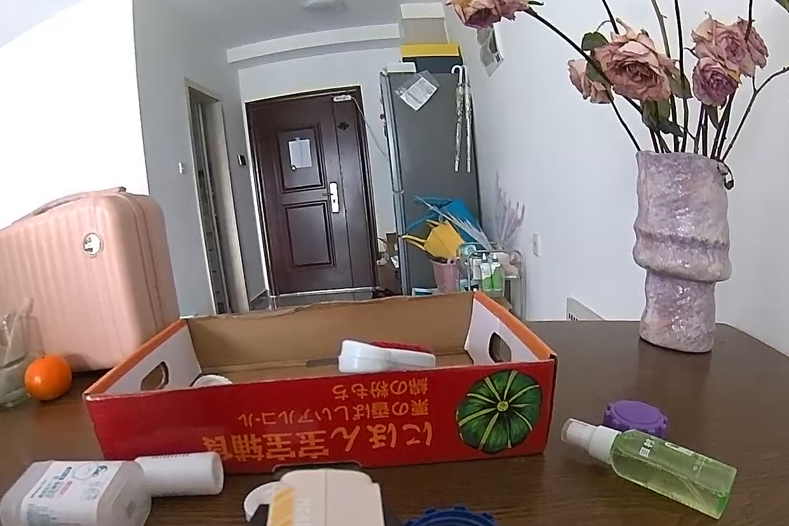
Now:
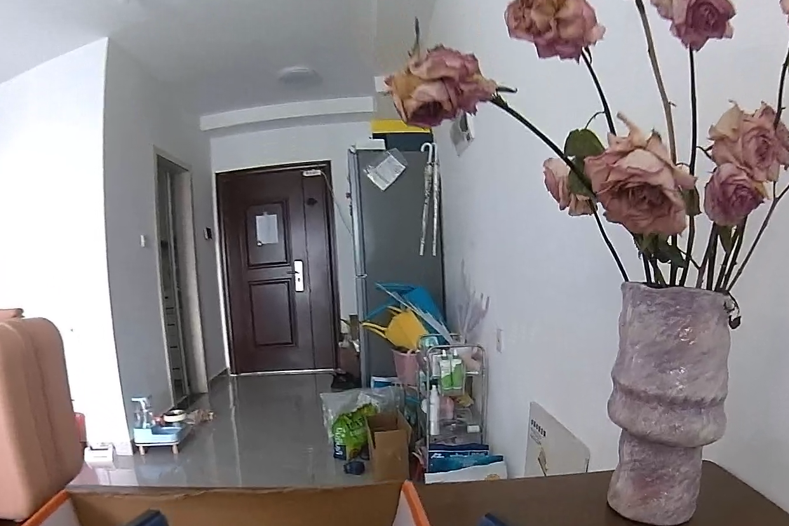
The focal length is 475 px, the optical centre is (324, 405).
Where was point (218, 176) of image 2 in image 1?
[248, 105]
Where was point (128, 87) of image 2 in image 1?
[155, 25]
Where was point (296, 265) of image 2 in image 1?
[331, 187]
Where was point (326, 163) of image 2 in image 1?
[356, 88]
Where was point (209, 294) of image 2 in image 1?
[246, 218]
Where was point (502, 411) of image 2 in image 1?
[540, 311]
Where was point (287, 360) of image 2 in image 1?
[325, 280]
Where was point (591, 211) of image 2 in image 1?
[609, 100]
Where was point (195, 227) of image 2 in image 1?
[229, 154]
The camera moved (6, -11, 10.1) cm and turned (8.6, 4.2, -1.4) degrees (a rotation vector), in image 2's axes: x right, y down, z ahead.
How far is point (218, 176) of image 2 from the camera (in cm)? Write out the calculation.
Match in image 1: (248, 105)
Lens distortion: too large to triangulate
Depth by eye ~ 440.0 cm
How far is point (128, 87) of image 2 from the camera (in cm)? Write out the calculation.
Match in image 1: (155, 25)
Lens distortion: too large to triangulate
Depth by eye ~ 248.9 cm
